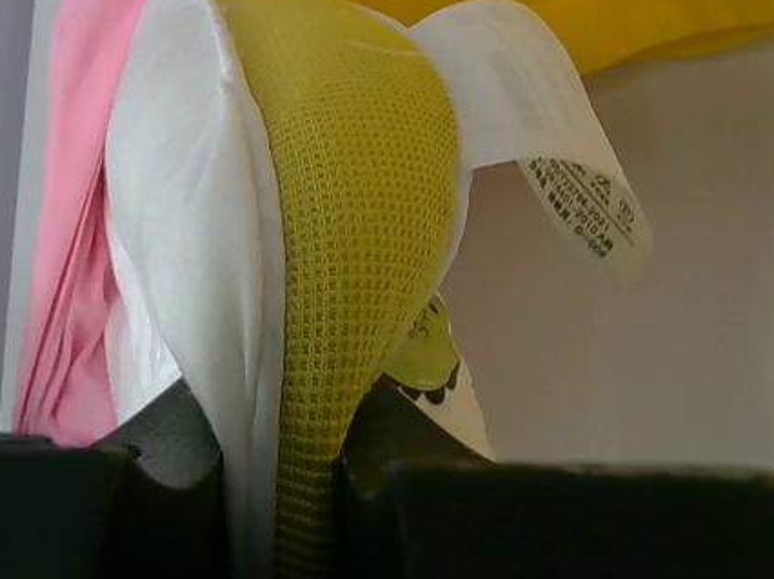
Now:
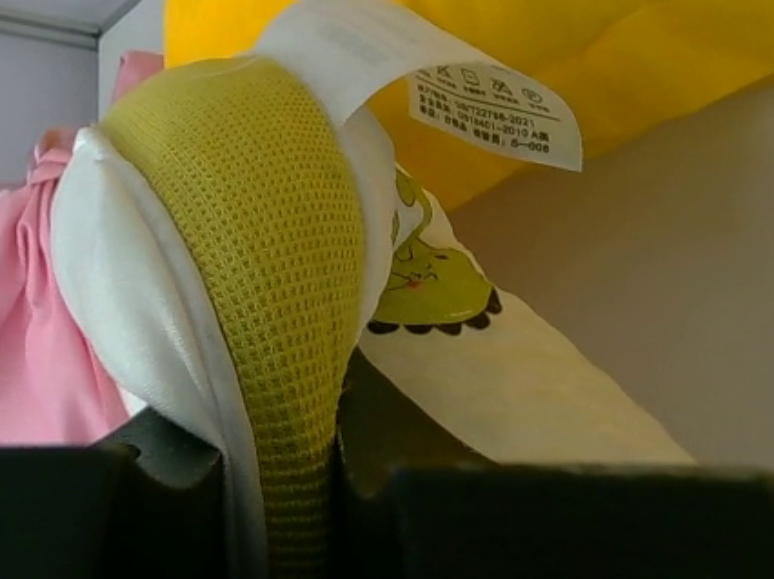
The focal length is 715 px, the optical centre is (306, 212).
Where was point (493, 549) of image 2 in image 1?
on the gripper
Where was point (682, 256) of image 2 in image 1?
out of view
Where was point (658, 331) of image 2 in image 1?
[738, 243]
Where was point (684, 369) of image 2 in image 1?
[762, 284]
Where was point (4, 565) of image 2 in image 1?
on the gripper
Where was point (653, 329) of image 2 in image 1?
[732, 240]
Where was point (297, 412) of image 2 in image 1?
moved
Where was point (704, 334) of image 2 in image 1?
out of view
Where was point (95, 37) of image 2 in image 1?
out of view
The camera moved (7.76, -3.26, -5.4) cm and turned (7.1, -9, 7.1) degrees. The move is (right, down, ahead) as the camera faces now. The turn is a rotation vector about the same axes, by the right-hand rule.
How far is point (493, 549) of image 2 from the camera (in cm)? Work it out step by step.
Same point in image 1: it moves with the camera, so can't triangulate
Estimated depth ≈ 3.7 cm
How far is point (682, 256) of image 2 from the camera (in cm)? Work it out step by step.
Same point in image 1: out of view, so can't triangulate
Estimated depth ≈ 32.7 cm
